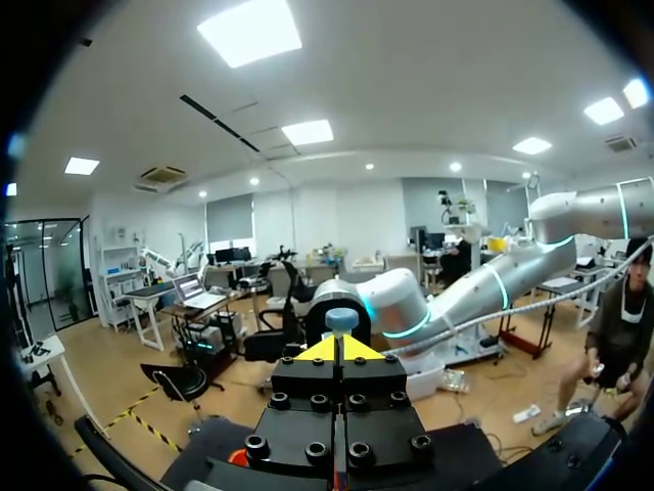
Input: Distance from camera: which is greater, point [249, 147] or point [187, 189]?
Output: point [187, 189]
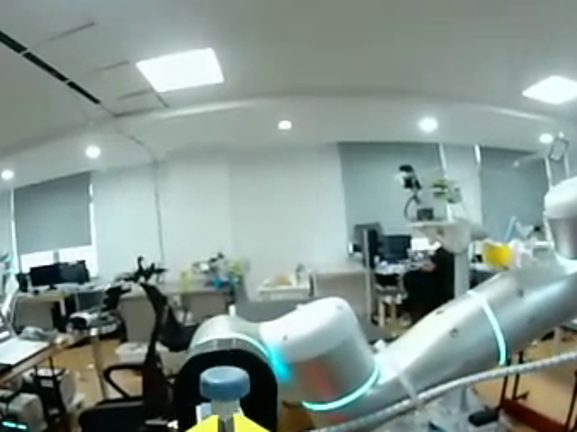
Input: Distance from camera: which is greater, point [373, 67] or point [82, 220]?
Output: point [82, 220]
